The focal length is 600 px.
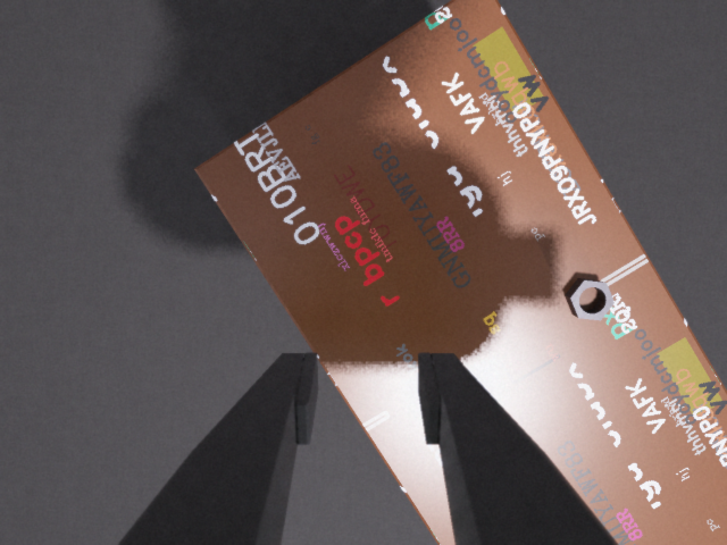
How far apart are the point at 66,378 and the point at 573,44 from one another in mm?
244

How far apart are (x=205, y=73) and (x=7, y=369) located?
147 millimetres

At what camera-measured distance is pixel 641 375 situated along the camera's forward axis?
157 millimetres

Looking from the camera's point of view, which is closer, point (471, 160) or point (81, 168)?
point (471, 160)

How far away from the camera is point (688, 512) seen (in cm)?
16.0

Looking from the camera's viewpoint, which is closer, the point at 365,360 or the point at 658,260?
the point at 365,360

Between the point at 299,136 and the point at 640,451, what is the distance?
0.122 meters

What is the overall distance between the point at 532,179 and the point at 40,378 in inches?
8.37

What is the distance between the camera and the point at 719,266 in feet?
0.782

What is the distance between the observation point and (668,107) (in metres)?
0.232

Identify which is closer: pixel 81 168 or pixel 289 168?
pixel 289 168

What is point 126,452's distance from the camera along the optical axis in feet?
0.823

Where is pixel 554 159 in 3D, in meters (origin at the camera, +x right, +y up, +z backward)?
(0.048, 0.029, -0.151)

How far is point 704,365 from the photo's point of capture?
15.6cm

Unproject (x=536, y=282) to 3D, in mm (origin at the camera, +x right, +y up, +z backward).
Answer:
(45, -2, -154)

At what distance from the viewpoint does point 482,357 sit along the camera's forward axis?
0.514 ft

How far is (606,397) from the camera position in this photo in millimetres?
157

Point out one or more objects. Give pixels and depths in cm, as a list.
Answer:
- box (479, 268): 15.4 cm
- nut (601, 304): 15.2 cm
